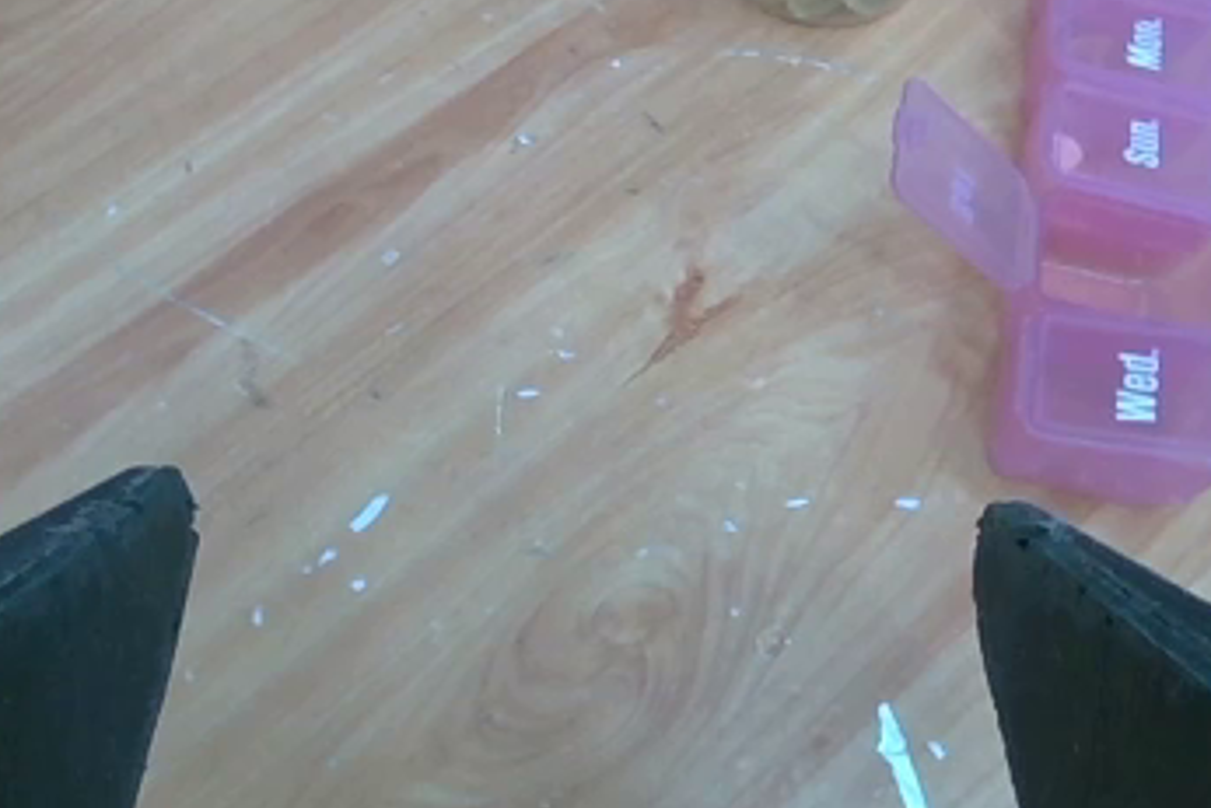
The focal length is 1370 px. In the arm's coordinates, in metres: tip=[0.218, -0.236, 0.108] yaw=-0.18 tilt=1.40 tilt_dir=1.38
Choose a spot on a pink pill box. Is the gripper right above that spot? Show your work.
Pink pill box: pixel (1128, 390)
Where the gripper would land: (542, 740)
Gap right in the picture ≈ 0.102 m
Gap up in the picture ≈ 0.059 m
Picture right, in the arm's axes = (cos(yaw), sin(yaw)) = (cos(-0.18), sin(-0.18)) = (0.984, -0.179)
Picture up, in the arm's axes = (-sin(yaw), cos(yaw)) = (0.179, 0.984)
Move = gap right * picture right + gap up * picture up = 0.102 * (0.984, -0.179) + 0.059 * (0.179, 0.984) = (0.111, 0.040) m
Target = tip + move = (0.218, -0.236) + (0.111, 0.040) = (0.329, -0.196) m
Distance to move = sqrt(0.111^2 + 0.040^2) = 0.118 m
Lined up (within 0.02 m)? 0.118 >= 0.02, so no
